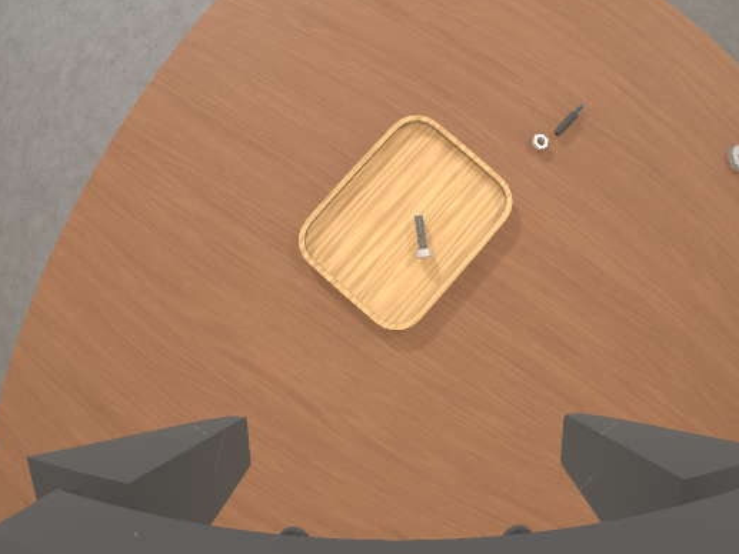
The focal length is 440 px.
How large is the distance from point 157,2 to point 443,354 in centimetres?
156.5

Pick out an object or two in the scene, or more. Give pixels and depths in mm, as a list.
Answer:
- tray (382, 222): 371 mm
- plug (568, 120): 360 mm
- bolt (422, 237): 360 mm
- nut (538, 146): 362 mm
- gear (738, 157): 349 mm

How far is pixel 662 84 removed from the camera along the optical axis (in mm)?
364

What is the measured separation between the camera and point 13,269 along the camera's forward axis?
1.224m

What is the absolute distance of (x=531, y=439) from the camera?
0.365 m

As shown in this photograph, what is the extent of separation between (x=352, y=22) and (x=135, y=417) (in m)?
0.442

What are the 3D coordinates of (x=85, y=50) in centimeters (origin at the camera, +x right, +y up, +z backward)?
(-105.0, 81.8, -122.7)

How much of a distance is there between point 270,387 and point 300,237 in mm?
134

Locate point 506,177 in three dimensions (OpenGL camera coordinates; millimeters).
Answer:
(121, 88, -370)

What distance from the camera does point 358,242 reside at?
14.61 inches

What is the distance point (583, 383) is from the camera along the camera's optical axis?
1.193 ft

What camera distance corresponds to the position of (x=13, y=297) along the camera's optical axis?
1.222 metres

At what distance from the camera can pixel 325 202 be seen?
365mm

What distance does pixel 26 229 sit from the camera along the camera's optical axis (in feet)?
4.014

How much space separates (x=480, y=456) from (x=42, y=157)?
5.373ft
